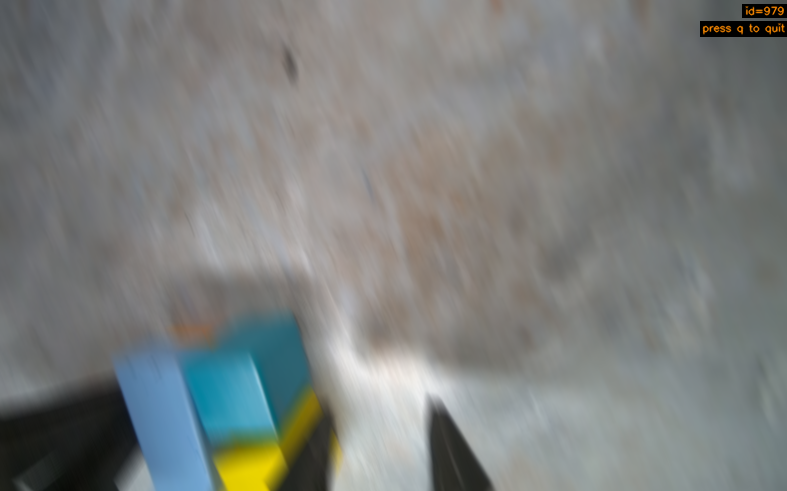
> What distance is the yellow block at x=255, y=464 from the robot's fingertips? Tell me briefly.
Estimated at 5 centimeters.
